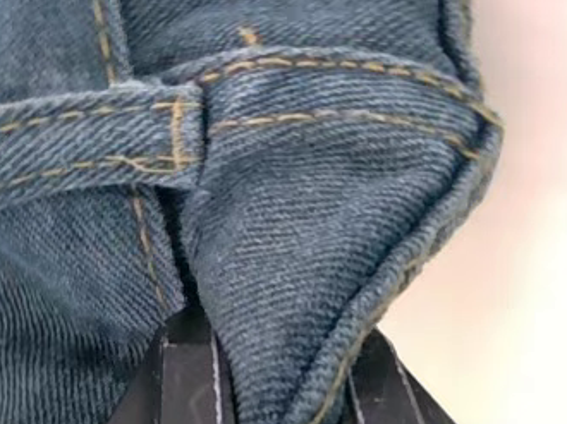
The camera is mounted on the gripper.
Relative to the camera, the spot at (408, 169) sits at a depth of 0.078 m.
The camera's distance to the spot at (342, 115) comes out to 0.079 m.
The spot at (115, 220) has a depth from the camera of 0.087 m.
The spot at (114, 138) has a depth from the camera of 0.082 m.
